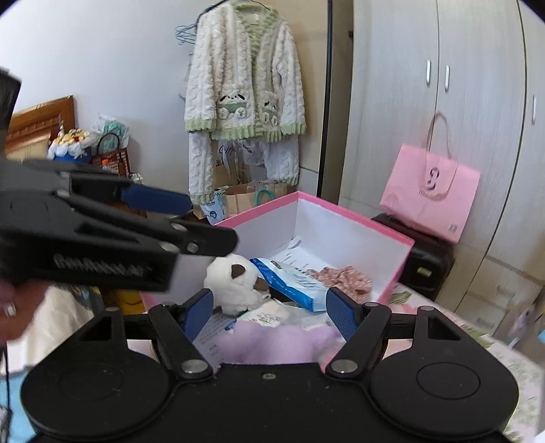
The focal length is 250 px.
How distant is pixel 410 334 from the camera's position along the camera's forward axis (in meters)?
0.08

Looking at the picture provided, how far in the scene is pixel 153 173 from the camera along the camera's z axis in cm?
144.7

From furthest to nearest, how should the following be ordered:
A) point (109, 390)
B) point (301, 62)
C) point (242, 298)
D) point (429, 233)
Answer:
1. point (301, 62)
2. point (429, 233)
3. point (242, 298)
4. point (109, 390)

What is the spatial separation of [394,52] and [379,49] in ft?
0.20

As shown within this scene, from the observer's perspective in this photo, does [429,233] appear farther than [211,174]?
No

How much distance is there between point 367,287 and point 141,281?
0.31 m

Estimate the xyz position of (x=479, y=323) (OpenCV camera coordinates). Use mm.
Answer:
(943, 389, 796)

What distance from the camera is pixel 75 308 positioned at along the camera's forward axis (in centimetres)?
63.2

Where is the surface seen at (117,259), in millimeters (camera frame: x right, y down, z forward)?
(-51, 8, 75)

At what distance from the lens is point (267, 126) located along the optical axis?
106.1 cm

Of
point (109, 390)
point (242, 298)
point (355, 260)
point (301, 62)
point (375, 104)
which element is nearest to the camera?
point (109, 390)

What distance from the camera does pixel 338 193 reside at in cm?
128.7

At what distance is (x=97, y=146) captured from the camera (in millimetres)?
1051

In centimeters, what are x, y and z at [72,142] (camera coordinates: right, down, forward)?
(-93.1, -44.7, 87.9)

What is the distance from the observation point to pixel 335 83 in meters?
1.00

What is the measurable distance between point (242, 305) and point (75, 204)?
0.24 m

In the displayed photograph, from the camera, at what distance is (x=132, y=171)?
1346 millimetres

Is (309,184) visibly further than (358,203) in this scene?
Yes

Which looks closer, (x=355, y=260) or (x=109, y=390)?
(x=109, y=390)

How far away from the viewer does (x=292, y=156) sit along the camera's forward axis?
1.27 meters

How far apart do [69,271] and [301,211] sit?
0.38m

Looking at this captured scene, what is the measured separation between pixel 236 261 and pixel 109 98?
54.30 inches

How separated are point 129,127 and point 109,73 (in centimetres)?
36.0
